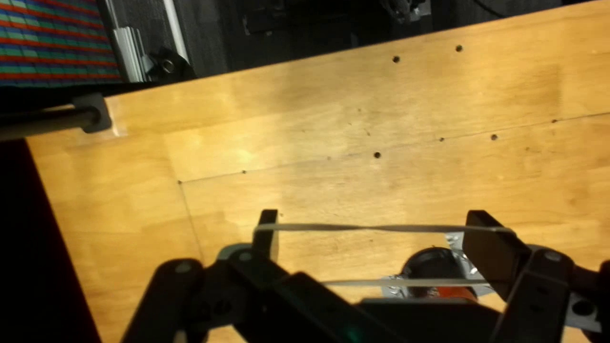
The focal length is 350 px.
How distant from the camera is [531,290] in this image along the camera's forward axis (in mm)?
91

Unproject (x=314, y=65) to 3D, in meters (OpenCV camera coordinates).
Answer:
(0.012, -0.155, 0.503)

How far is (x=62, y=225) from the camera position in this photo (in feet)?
1.978

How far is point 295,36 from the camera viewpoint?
1.431m

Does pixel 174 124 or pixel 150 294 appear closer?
pixel 150 294

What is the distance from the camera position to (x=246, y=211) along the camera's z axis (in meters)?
0.558

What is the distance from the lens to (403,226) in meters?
0.526

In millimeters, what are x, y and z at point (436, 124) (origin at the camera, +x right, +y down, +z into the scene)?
(185, -69, 499)

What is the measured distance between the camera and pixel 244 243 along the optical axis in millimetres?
563

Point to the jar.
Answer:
[455,292]

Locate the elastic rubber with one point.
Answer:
[419, 229]

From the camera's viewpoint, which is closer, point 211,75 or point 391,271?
point 391,271

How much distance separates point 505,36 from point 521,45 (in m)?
0.024

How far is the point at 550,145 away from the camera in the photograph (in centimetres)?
47.6

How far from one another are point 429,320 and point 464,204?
1.538 feet

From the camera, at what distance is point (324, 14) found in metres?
1.392

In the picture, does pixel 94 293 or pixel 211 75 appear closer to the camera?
pixel 94 293

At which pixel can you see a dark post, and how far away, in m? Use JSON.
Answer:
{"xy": [52, 123], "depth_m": 0.450}

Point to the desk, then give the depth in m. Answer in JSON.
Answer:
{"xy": [129, 205], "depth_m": 0.580}

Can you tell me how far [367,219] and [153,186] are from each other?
34.6cm

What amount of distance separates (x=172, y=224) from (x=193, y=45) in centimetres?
114.4
